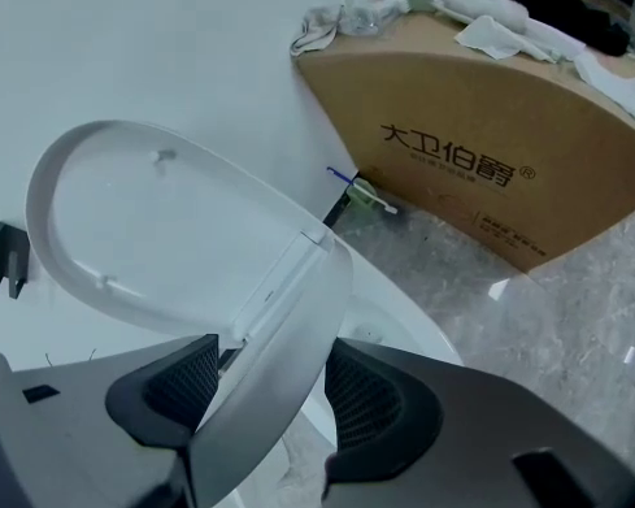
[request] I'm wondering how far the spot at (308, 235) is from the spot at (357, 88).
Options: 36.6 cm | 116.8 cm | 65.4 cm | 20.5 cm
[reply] 36.6 cm
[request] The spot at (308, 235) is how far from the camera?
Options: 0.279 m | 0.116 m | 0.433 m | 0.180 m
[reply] 0.433 m
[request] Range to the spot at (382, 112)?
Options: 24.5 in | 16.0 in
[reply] 16.0 in
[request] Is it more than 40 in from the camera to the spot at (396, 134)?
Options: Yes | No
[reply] No
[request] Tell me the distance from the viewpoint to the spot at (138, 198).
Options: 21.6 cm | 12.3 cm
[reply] 21.6 cm
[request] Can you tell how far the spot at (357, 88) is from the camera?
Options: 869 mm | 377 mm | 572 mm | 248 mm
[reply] 377 mm
